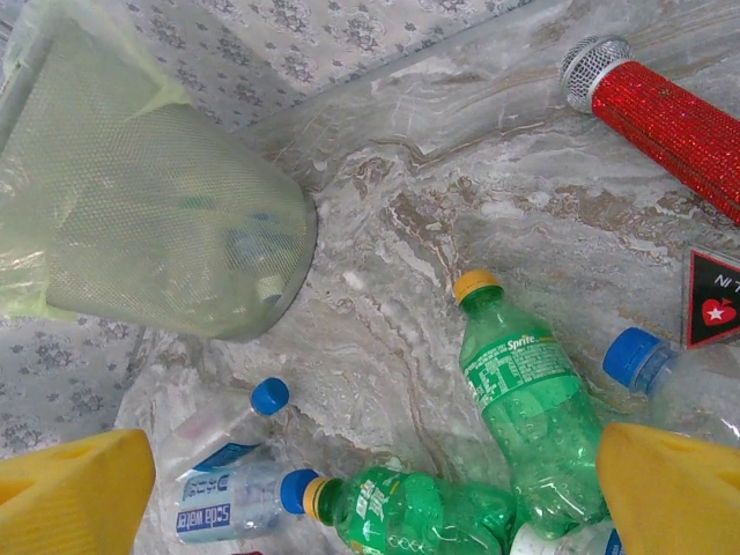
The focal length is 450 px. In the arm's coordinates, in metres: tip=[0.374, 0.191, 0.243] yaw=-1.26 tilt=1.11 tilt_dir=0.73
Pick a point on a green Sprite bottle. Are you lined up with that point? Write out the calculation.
Green Sprite bottle: pixel (533, 401)
Spot straight below the gripper: (636, 495)
Error right in the image ≈ -0.025 m
Error up in the image ≈ 0.045 m
Image right, in the arm's axes = (cos(yaw), sin(yaw)) = (cos(-1.26), sin(-1.26)) = (0.306, -0.952)
Image up, in the arm's axes = (-sin(yaw), cos(yaw)) = (0.952, 0.306)
Move = error right * image right + error up * image up = -0.025 * (0.306, -0.952) + 0.045 * (0.952, 0.306) = (0.035, 0.038) m
Goal = tip + move = (0.374, 0.191) + (0.035, 0.038) = (0.409, 0.229) m
Distance to move = sqrt(0.035^2 + 0.038^2) = 0.052 m
Lined up (within 0.02 m)? 0.052 >= 0.02, so no
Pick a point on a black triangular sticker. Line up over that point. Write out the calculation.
Black triangular sticker: pixel (712, 306)
Spot straight below the gripper: (636, 495)
Error right in the image ≈ 0.065 m
Error up in the image ≈ 0.089 m
Image right, in the arm's axes = (cos(yaw), sin(yaw)) = (cos(-1.26), sin(-1.26)) = (0.306, -0.952)
Image up, in the arm's axes = (-sin(yaw), cos(yaw)) = (0.952, 0.306)
Move = error right * image right + error up * image up = 0.065 * (0.306, -0.952) + 0.089 * (0.952, 0.306) = (0.105, -0.035) m
Goal = tip + move = (0.374, 0.191) + (0.105, -0.035) = (0.479, 0.156) m
Distance to move = sqrt(0.105^2 + (-0.035)^2) = 0.111 m
Lined up before moving (within 0.02 m)? 0.111 >= 0.02, so no
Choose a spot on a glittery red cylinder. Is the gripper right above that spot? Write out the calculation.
Glittery red cylinder: pixel (676, 127)
Spot straight below the gripper: (636, 495)
Error right in the image ≈ 0.083 m
Error up in the image ≈ 0.183 m
Image right, in the arm's axes = (cos(yaw), sin(yaw)) = (cos(-1.26), sin(-1.26)) = (0.306, -0.952)
Image up, in the arm's axes = (-sin(yaw), cos(yaw)) = (0.952, 0.306)
Move = error right * image right + error up * image up = 0.083 * (0.306, -0.952) + 0.183 * (0.952, 0.306) = (0.200, -0.023) m
Goal = tip + move = (0.374, 0.191) + (0.200, -0.023) = (0.574, 0.168) m
Distance to move = sqrt(0.200^2 + (-0.023)^2) = 0.201 m
Lined up (within 0.02 m)? 0.201 >= 0.02, so no
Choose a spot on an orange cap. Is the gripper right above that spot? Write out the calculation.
Orange cap: pixel (474, 280)
Spot straight below the gripper: (636, 495)
Error right in the image ≈ -0.053 m
Error up in the image ≈ 0.133 m
Image right, in the arm's axes = (cos(yaw), sin(yaw)) = (cos(-1.26), sin(-1.26)) = (0.306, -0.952)
Image up, in the arm's axes = (-sin(yaw), cos(yaw)) = (0.952, 0.306)
Move = error right * image right + error up * image up = -0.053 * (0.306, -0.952) + 0.133 * (0.952, 0.306) = (0.110, 0.091) m
Goal = tip + move = (0.374, 0.191) + (0.110, 0.091) = (0.484, 0.282) m
Distance to move = sqrt(0.110^2 + 0.091^2) = 0.143 m
Lined up (within 0.02 m)? 0.143 >= 0.02, so no
